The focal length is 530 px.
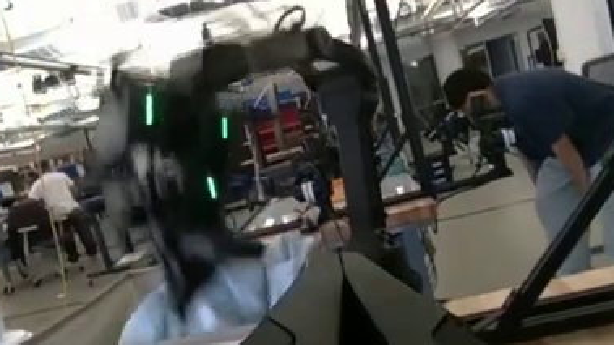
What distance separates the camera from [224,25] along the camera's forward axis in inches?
193.03

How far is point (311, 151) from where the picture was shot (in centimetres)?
195.8

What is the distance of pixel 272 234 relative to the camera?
6.065 feet

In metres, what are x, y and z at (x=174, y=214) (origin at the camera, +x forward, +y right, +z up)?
(0.466, -0.119, -0.038)

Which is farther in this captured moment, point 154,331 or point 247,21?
point 247,21

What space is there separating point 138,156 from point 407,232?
1.482 metres

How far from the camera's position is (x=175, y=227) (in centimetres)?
46.7

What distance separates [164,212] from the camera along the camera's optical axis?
0.461m

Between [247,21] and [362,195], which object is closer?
[362,195]

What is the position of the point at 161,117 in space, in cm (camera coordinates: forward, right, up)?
(46.4, -13.0, 4.9)

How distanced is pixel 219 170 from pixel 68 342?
0.881 ft

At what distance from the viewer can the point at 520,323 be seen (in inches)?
26.95

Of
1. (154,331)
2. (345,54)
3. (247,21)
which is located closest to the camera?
(154,331)

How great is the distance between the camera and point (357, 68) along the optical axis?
2.293 feet

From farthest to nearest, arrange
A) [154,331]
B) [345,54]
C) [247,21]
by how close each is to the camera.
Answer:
1. [247,21]
2. [345,54]
3. [154,331]

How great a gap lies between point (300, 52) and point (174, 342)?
377 mm

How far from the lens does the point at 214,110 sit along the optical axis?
49.9 cm

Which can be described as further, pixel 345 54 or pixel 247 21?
pixel 247 21

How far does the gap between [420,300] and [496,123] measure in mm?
1726

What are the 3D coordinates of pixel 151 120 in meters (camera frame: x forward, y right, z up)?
(0.453, -0.135, 0.045)

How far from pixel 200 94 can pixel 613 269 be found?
65.8 centimetres

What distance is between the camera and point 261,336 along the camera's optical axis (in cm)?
6.8
